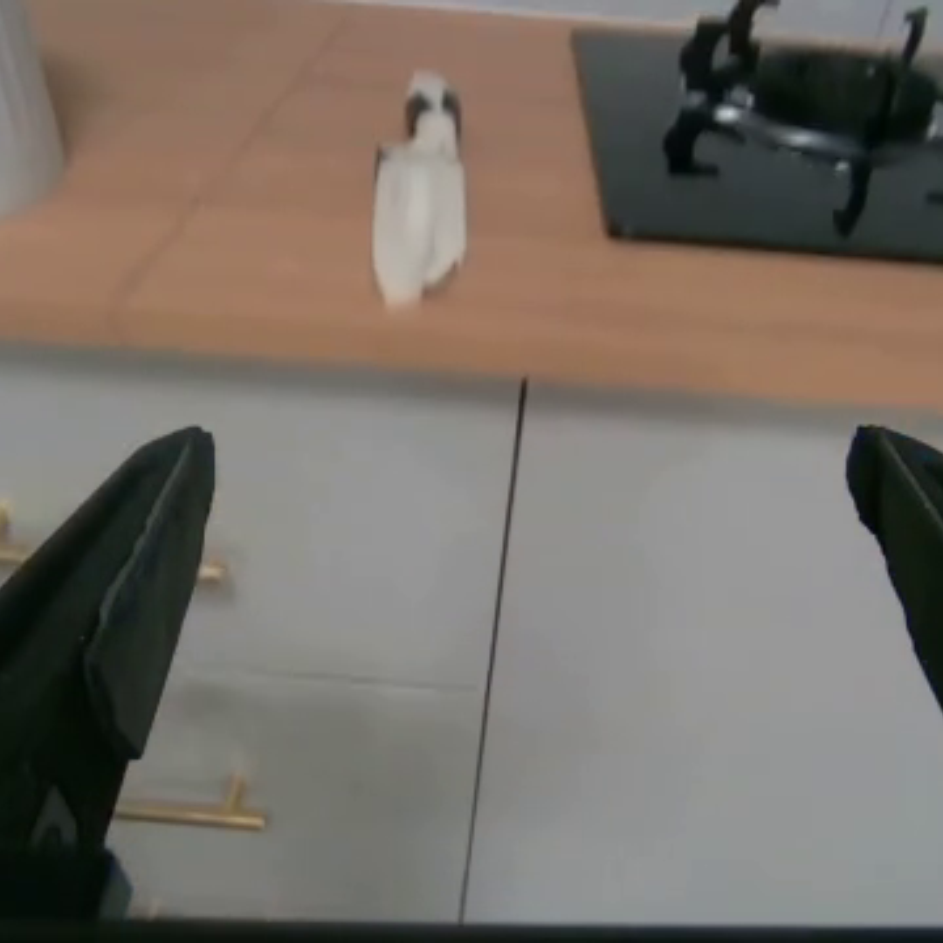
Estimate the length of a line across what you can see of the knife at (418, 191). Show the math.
Physical size ~ 4.0 cm
Endpoints: (375, 191), (464, 191)
Size in the image = 464 - 375 = 89 px
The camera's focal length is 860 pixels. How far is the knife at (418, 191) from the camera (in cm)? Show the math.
Depth = focal length * physical size / size in the image = 860 * 4.0 / 89 = 38.7 cm
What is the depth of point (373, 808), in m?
0.637
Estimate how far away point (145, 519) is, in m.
0.102
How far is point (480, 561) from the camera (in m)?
0.460
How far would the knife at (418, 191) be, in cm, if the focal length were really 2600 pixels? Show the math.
Depth = focal length * physical size / size in the image = 2600 * 4.0 / 89 = 116.9 cm
